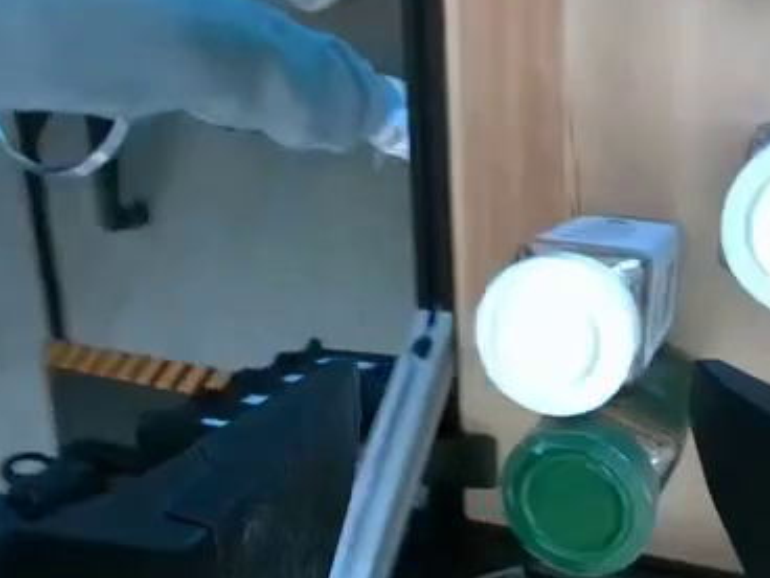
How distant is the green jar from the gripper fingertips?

About 9.5 centimetres.

